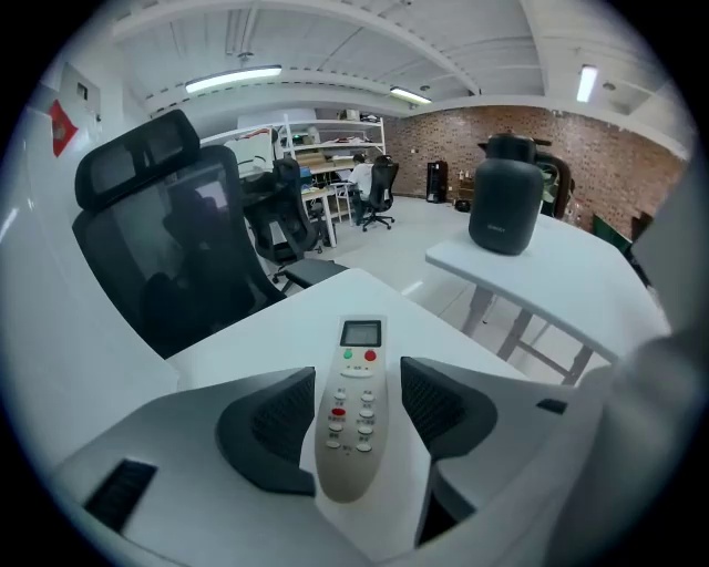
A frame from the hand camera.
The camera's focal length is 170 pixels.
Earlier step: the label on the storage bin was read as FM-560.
Input: Report the depth value at the spot at pixel (324, 403). Give it in cm.
Output: 9.3 cm
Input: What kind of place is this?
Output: It looks like an office or workshop with white tables, desk chairs and a brick-patterned wall.
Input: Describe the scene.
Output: A white remote control with a small screen lies on a white table between the two gripper jaws. A dark, rounded container stands on another white table to the right, and a black mesh chair is on the left. Shelves, more chairs and a brick-patterned wall are in the background.
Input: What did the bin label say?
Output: FM-560
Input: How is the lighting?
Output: Bright, from overhead lights
